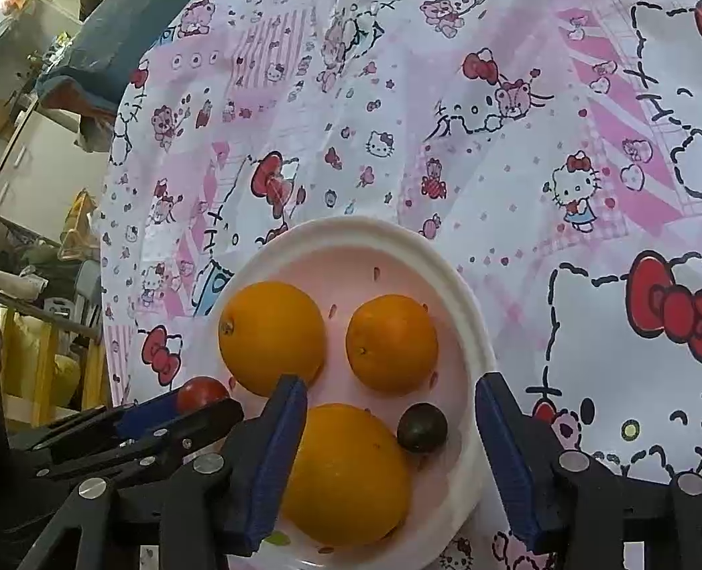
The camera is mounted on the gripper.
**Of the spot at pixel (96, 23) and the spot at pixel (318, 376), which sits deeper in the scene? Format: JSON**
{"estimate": "spot at pixel (96, 23)"}

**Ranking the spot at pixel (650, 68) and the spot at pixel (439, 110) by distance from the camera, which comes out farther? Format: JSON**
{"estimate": "spot at pixel (439, 110)"}

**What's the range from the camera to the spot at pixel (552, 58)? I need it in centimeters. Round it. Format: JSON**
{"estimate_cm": 19}

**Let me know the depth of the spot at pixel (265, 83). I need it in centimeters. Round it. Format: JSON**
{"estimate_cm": 35}

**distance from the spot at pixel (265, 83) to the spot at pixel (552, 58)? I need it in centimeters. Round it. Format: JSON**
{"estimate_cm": 26}

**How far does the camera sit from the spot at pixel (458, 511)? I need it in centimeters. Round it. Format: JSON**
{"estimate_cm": 14}

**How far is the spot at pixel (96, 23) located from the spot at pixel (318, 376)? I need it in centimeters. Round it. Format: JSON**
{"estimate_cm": 52}

